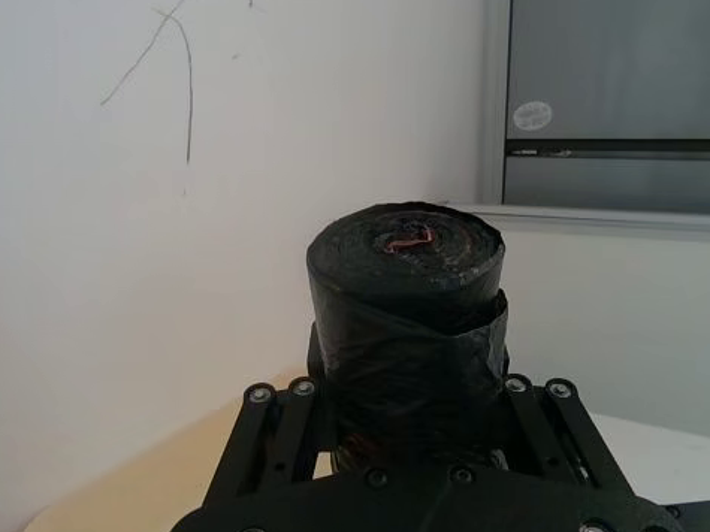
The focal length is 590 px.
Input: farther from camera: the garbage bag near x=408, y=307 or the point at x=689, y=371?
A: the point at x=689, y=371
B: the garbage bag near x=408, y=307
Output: A
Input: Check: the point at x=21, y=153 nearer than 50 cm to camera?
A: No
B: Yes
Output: B
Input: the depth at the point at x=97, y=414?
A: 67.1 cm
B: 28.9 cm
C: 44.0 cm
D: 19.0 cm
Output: C
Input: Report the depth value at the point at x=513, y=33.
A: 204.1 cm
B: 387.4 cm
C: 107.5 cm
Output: C
